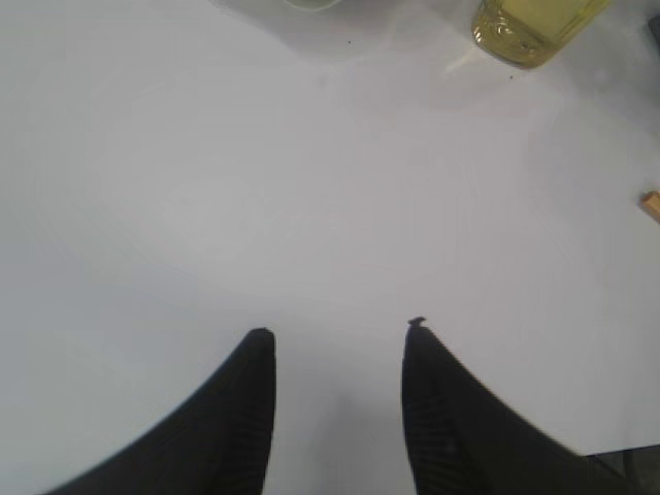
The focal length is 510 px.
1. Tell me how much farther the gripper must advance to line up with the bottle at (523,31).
0.259 m.
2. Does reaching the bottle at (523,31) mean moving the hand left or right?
Right.
